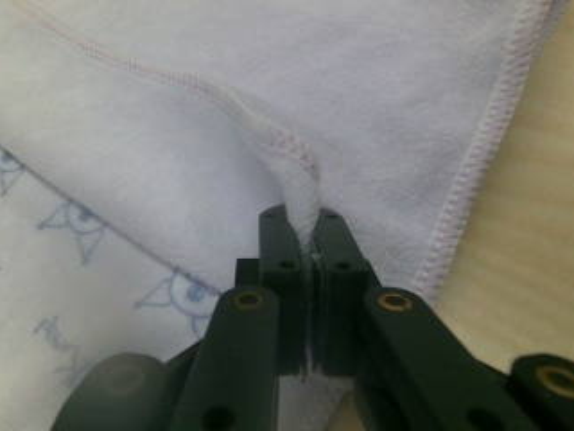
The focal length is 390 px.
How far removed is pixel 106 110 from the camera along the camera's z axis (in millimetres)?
161

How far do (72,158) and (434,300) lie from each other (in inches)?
5.44

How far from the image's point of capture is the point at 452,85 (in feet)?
0.388

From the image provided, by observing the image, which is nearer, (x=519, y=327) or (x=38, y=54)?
(x=519, y=327)

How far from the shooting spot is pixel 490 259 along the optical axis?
10.9 cm

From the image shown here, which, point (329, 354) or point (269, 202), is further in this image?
point (269, 202)

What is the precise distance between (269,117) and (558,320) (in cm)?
10.1

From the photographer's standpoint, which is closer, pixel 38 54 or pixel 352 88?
pixel 352 88

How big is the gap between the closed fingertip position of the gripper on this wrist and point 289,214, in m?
0.014

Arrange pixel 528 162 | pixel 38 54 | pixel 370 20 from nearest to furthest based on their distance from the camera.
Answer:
pixel 528 162
pixel 370 20
pixel 38 54

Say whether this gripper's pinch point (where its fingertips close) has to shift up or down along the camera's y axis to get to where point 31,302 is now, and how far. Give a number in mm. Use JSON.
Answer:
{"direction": "down", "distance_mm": 21}

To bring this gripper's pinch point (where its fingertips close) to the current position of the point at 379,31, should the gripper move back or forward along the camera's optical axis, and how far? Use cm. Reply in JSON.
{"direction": "forward", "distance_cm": 3.2}

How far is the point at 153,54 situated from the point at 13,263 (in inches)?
4.12

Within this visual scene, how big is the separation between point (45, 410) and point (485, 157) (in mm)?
128

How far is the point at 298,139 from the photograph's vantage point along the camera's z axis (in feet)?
0.378

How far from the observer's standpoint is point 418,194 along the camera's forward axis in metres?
0.100

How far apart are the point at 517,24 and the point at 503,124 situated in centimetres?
4.3

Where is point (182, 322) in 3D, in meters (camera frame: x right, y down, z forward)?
(-0.027, 0.028, 0.099)

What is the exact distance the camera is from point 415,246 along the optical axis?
9.4cm

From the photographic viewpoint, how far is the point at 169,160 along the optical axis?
0.450 feet

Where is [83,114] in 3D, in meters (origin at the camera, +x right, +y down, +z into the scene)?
(-0.088, -0.044, 0.162)

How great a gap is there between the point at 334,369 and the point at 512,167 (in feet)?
0.261

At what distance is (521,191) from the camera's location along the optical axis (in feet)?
0.380

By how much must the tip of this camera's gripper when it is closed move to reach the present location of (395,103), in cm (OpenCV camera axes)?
(3.2, -4.1, 1.0)

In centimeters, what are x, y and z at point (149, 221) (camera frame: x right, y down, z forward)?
(-4.3, 0.2, 12.0)

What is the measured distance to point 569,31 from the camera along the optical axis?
13.8 cm

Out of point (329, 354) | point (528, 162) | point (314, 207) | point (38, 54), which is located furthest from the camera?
point (38, 54)
